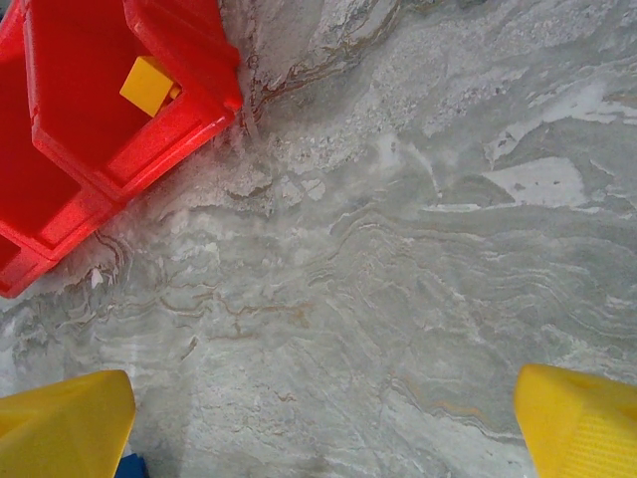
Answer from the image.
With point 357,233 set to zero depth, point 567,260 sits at -0.05 metres.
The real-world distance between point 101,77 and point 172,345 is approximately 0.21 metres.
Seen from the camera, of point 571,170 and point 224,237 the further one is point 224,237.
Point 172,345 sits 0.28 metres from the camera.
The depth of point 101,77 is 0.29 metres.
